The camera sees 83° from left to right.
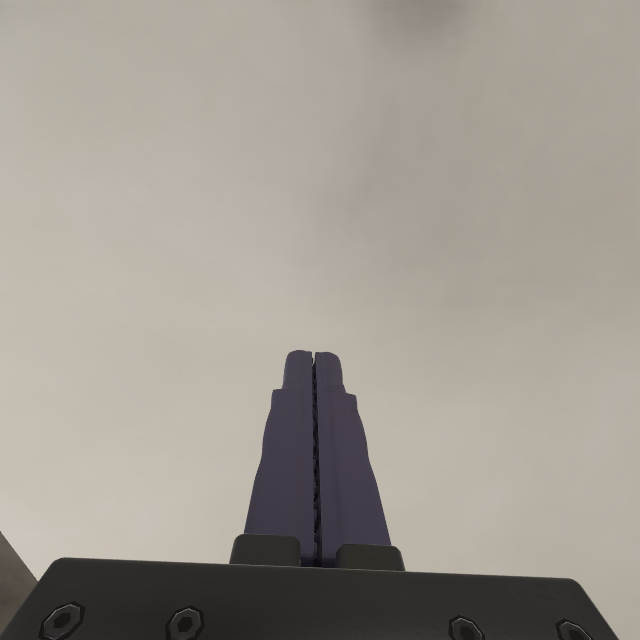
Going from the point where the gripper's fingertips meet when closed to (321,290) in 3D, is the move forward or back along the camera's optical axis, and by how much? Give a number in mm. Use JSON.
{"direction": "forward", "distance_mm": 88}

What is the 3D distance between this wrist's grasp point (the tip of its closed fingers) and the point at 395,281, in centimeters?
11.6

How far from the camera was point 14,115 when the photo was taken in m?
0.21

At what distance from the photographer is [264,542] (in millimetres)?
67

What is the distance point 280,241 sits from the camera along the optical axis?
243mm

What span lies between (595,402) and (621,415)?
29 millimetres

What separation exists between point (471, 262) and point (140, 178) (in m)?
0.22

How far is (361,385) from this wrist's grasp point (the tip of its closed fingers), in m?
0.12

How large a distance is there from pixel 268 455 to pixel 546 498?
34.5 centimetres

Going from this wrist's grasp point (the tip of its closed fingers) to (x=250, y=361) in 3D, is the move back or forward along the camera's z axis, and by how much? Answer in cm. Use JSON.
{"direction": "forward", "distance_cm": 10.5}

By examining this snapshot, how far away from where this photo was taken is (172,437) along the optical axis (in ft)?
0.96

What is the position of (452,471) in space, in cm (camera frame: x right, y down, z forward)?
(11.5, 13.1, 31.4)

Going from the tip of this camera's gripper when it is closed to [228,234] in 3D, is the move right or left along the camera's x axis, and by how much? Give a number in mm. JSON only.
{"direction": "left", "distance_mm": 57}

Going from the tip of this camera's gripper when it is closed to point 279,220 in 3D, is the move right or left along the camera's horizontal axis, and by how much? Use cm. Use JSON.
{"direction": "left", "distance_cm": 2.3}

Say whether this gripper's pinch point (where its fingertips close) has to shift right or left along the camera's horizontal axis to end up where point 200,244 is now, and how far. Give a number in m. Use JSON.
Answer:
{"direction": "left", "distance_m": 0.076}

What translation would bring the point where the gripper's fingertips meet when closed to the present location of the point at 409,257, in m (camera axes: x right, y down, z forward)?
(0.065, -0.065, 0.083)

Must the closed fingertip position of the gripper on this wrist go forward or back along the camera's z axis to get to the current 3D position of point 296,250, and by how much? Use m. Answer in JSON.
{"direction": "forward", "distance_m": 0.078}

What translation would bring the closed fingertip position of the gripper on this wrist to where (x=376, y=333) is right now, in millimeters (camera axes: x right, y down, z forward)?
(45, -12, 101)

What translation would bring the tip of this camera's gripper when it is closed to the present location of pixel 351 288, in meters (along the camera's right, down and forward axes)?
(0.026, -0.044, 0.089)

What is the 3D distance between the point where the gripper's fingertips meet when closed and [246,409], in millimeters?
139
